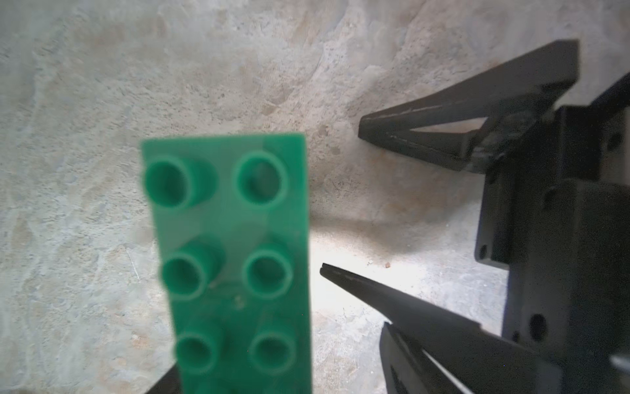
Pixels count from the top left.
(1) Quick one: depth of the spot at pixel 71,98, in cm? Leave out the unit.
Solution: 12.2
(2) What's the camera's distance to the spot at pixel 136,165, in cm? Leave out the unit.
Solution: 13.0
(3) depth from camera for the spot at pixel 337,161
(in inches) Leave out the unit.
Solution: 5.2
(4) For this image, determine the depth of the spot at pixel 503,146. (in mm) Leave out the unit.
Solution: 98
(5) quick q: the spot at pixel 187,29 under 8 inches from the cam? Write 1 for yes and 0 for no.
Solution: 1
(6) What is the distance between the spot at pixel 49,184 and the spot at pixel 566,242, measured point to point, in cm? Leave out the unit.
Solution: 23.9
